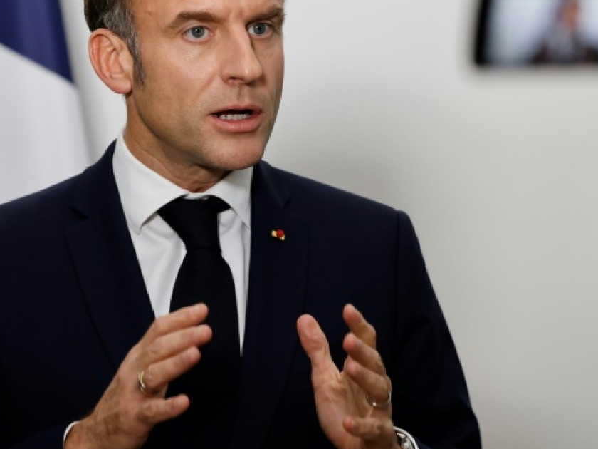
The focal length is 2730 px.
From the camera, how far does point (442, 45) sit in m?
5.89

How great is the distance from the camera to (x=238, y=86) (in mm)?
4023

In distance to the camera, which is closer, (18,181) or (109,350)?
(109,350)

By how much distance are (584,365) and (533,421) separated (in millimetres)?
168

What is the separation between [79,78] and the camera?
594 centimetres

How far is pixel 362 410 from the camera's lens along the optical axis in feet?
11.5

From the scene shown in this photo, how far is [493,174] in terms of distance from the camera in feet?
19.6

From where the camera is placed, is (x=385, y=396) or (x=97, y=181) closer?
(x=385, y=396)

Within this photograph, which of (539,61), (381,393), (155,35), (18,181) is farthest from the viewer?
(18,181)

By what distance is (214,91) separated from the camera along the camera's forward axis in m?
4.03

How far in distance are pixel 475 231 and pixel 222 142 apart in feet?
6.78

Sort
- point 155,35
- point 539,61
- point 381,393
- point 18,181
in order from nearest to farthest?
point 539,61 → point 381,393 → point 155,35 → point 18,181

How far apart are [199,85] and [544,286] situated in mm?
2127

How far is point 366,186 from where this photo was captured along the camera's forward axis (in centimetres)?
590

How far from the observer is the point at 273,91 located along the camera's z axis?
4081 millimetres

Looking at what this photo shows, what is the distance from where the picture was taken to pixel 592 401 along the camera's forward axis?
6066 millimetres

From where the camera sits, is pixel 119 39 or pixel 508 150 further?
pixel 508 150

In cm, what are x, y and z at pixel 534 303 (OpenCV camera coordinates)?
(52, 17, 603)

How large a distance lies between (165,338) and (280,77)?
97cm

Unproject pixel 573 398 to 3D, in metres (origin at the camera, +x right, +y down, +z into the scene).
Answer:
(0.61, 0.39, 6.06)

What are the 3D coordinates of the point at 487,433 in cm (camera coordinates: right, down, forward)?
(42, 46, 603)

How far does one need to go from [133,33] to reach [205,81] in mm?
244

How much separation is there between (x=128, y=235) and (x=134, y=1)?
409 millimetres
